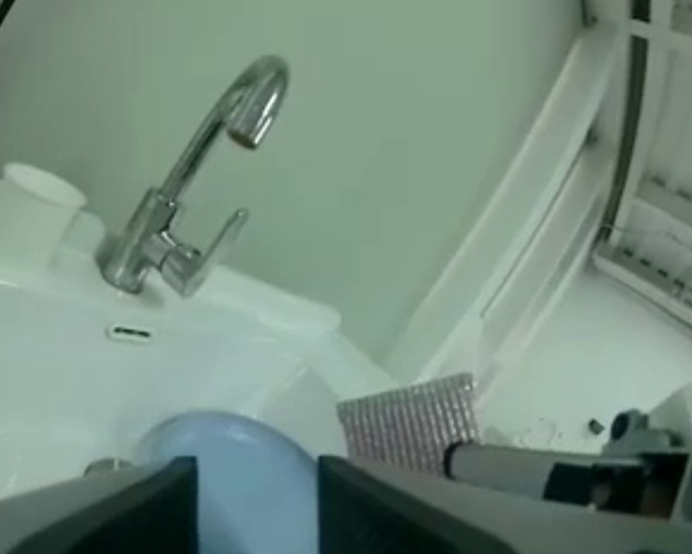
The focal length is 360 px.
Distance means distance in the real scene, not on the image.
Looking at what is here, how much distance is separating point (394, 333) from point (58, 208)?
1.344 meters

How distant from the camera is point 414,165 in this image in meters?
0.971

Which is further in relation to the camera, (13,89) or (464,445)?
(13,89)

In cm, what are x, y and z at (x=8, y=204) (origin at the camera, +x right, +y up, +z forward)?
(-24.4, 5.7, 19.0)

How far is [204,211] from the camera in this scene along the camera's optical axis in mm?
580

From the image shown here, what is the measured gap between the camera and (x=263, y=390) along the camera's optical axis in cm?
50.7

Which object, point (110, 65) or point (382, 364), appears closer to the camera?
point (110, 65)

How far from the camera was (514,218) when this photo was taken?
4.769 ft

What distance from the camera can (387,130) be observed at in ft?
2.699

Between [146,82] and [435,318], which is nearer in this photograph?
[146,82]

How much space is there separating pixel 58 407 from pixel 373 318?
41.82 inches

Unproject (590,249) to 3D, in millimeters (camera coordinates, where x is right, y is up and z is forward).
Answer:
(2528, 281, 3533)

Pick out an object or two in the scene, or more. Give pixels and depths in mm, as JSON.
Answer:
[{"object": "scrubber", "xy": [411, 421], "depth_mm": 214}, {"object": "plate", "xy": [220, 452], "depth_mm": 387}]

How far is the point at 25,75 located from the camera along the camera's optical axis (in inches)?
11.45

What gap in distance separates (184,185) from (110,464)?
0.293 metres

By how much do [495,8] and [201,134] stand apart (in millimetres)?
1039

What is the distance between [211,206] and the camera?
0.587 metres

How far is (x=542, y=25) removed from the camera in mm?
1154
